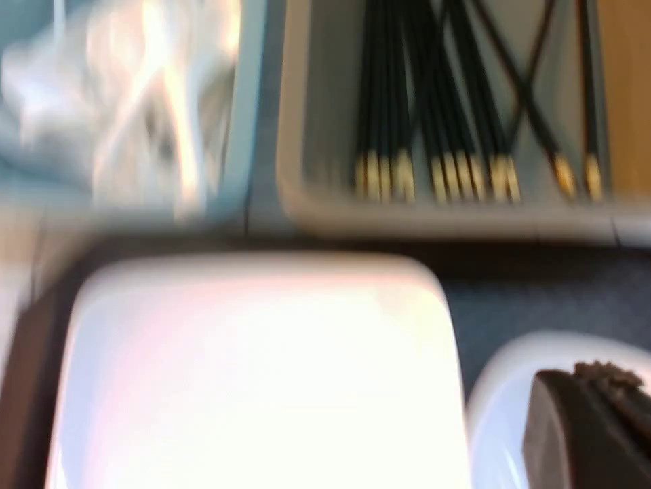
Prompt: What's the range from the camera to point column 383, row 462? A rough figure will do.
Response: approx. 14 inches

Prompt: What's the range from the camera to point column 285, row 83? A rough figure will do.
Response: approx. 13 inches

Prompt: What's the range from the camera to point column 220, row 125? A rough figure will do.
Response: approx. 15 inches

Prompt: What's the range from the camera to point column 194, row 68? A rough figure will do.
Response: approx. 15 inches

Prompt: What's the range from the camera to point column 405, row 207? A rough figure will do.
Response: approx. 12 inches

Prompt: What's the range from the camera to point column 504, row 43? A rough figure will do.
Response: approx. 17 inches

